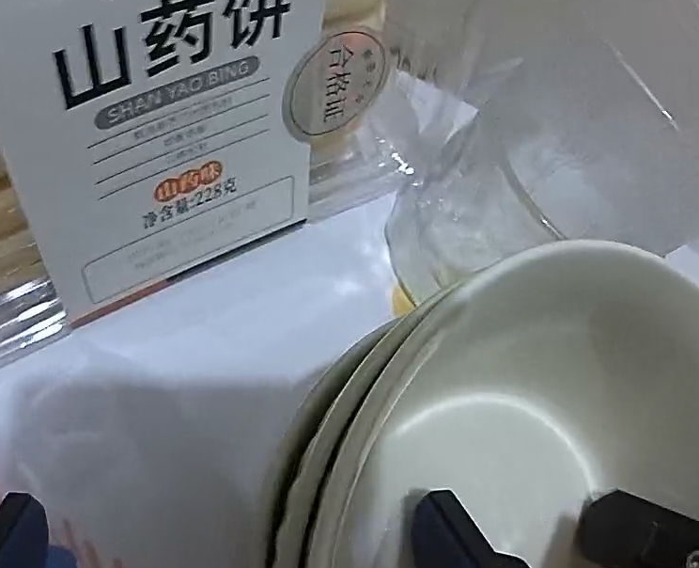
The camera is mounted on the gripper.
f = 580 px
Can you tell if the point at (x=14, y=433) is closer to the camera than the point at (x=396, y=301)?
Yes
Along the viewing direction, how far away is the point at (x=206, y=213)? Measure in cm.
About 15.7 centimeters
Depth reading at the point at (x=355, y=548)? Measure in cm.
About 11.1 centimeters
Distance of the point at (x=319, y=104) relative to the point at (x=225, y=373)? Measure in cm.
About 8.3 centimeters
